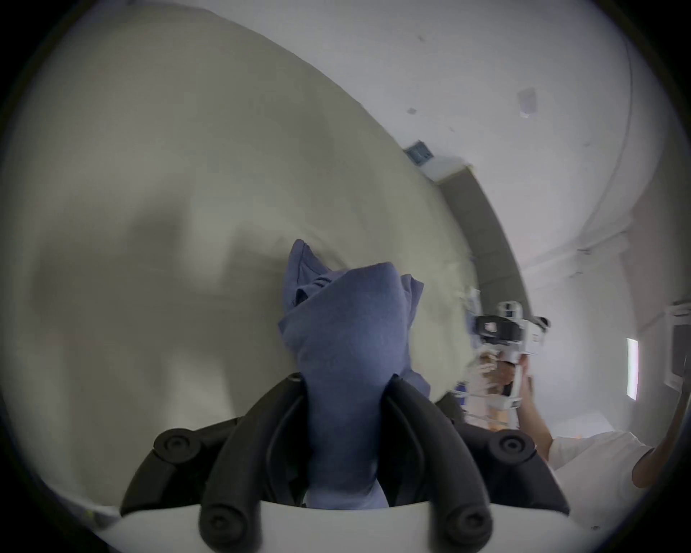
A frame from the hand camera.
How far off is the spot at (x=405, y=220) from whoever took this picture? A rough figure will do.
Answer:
Maybe 43 centimetres.
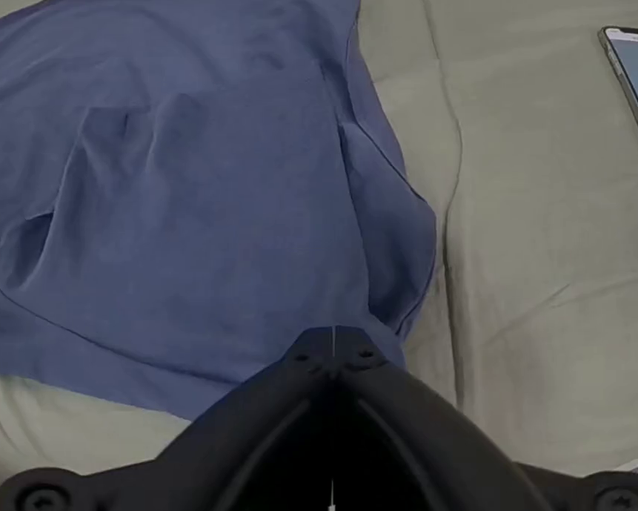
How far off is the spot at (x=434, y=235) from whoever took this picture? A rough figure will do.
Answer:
Maybe 19 centimetres.
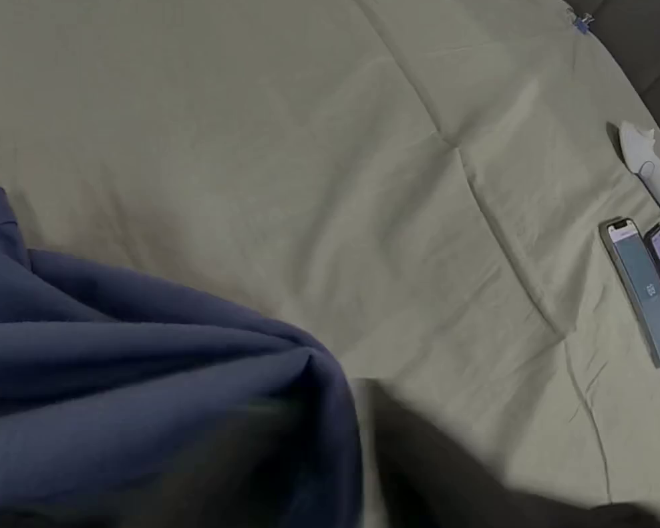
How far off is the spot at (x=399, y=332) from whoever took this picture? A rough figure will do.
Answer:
Maybe 17 centimetres.
